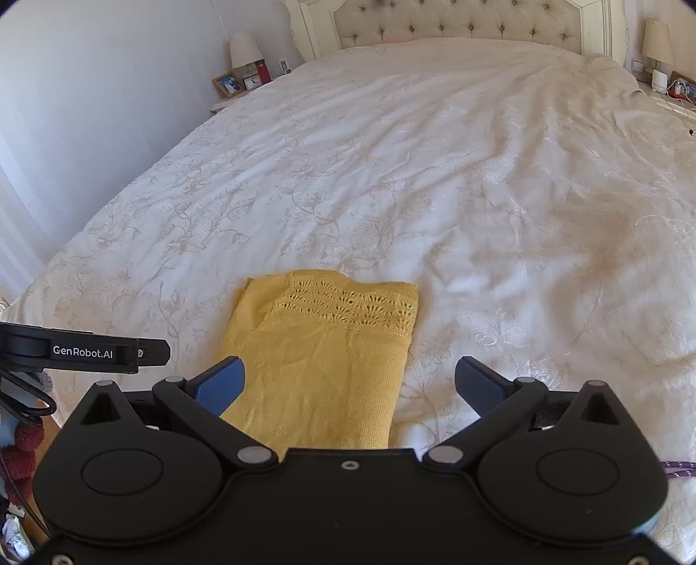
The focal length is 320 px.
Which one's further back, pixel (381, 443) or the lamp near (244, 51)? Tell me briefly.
Probably the lamp near (244, 51).

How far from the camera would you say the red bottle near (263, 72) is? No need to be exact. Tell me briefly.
It's roughly 58 inches from the lens.

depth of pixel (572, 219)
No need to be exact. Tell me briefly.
14 inches.

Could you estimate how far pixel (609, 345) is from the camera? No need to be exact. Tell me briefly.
It's roughly 9 inches from the lens.

